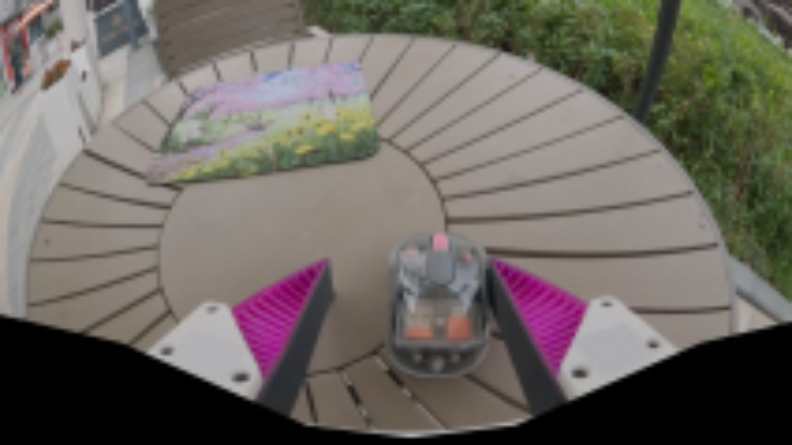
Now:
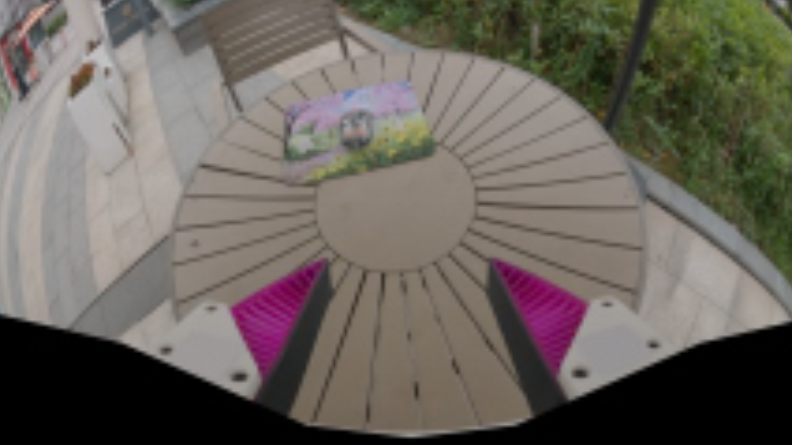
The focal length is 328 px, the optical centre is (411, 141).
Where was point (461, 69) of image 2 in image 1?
[437, 54]
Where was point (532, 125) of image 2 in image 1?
[544, 121]
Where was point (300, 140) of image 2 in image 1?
[187, 126]
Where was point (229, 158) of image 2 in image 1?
[109, 145]
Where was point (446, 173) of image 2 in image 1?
[391, 188]
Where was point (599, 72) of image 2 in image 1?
hidden
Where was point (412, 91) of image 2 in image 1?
[360, 73]
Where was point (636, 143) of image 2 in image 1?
hidden
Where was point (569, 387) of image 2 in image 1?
on the gripper
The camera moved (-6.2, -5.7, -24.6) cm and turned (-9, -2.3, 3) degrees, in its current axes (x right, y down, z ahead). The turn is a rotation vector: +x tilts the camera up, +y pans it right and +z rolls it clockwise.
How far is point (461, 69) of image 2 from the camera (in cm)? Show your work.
Same point in image 1: (437, 54)
Lens distortion: small
With the camera's turn undone = (437, 54) rotated by (9, 2.3, -3) degrees = (446, -6)
Parallax in y = -6 - 69 = -75 px
Pixels from centre = -6 - 141 = -147 px
Depth = (focal length * move down - pixels from centre * move ahead) / parallax = (328 * (-5.7) - (-147) * (-24.6)) / (-75) = (-1869.6 - 3616.2) / (-75) = -5485.8 / (-75) = 73.1 cm
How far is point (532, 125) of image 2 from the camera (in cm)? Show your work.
Same point in image 1: (544, 121)
Lens distortion: too large to triangulate
Estimated depth ≈ 59.2 cm
